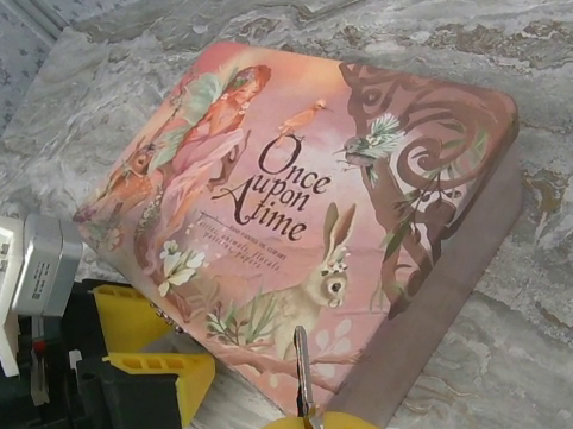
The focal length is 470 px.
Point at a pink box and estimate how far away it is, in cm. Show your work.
Location: (318, 207)
Opposite edges: (208, 349), (405, 73)
Size in pixels = √((405 − 208)² + (349 − 73)²) = 339 px
Real size ≈ 17.7 cm
Depth = focal length × real size / size in pixels = 470 × 17.7 / 339 = 24.5 cm
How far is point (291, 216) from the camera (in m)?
0.241
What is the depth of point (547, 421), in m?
0.226
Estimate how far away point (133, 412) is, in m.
0.236
